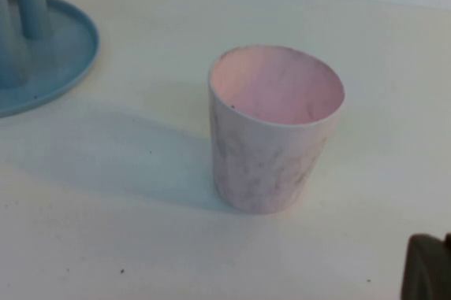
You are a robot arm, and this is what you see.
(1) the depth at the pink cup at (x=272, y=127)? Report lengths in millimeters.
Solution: 242
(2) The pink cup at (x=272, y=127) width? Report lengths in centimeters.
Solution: 6.8
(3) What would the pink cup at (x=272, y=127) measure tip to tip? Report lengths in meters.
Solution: 0.104
